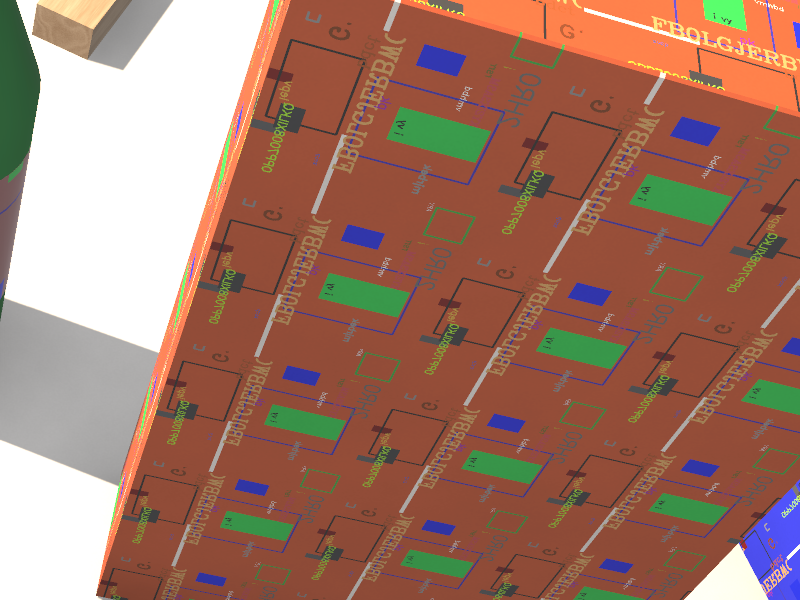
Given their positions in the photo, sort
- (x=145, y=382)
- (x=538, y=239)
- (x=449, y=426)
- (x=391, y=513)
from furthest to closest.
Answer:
(x=145, y=382) > (x=391, y=513) > (x=449, y=426) > (x=538, y=239)

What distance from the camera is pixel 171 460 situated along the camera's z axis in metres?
0.46

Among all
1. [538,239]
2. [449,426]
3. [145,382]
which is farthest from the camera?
[145,382]

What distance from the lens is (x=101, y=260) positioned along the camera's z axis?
2.016 feet

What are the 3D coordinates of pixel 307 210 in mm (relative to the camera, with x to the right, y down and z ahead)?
(-23, -22, 368)

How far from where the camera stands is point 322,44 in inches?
12.89

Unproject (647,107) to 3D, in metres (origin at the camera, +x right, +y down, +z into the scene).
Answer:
(0.056, -0.043, 0.336)

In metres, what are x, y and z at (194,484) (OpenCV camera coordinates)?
(-0.064, 0.057, 0.465)

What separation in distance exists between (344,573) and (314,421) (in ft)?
0.28

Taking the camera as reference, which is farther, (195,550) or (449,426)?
(195,550)

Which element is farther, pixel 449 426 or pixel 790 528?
pixel 790 528

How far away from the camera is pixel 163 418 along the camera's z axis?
0.44 meters

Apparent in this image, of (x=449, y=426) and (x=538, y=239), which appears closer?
(x=538, y=239)

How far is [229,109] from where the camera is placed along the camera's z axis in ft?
2.27

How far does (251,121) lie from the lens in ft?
1.14

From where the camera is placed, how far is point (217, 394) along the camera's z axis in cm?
42.8

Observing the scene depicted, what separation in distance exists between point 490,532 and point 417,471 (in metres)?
0.04

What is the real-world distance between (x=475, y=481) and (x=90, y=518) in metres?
0.16

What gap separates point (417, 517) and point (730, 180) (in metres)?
0.17

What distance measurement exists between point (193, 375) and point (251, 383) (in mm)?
16

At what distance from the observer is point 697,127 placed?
0.34m

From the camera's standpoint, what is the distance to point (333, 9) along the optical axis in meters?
0.32

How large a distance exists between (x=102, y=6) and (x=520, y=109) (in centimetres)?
38.8
